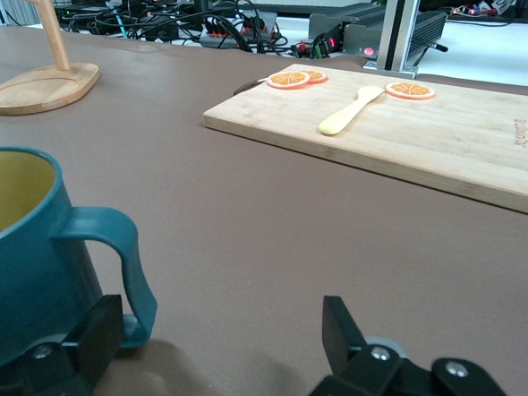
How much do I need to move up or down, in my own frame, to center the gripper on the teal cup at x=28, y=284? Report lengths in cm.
up by 3.0

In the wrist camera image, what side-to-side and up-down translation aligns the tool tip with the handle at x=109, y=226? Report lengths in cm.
left by 4.2 / up by 4.9

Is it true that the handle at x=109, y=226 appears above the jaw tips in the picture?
yes

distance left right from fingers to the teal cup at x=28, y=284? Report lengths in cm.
left by 6.7

